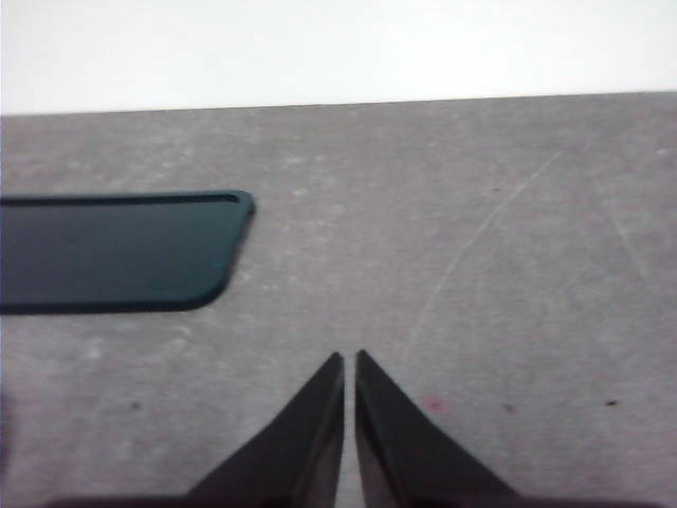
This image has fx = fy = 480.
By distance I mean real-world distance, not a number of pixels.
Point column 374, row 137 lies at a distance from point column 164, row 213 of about 26.7 centimeters.
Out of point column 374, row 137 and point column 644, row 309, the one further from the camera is point column 374, row 137.
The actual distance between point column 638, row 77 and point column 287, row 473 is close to 77.4 centimeters.
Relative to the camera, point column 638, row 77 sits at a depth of 66.5 centimeters.
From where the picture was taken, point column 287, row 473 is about 7.1 centimeters away.
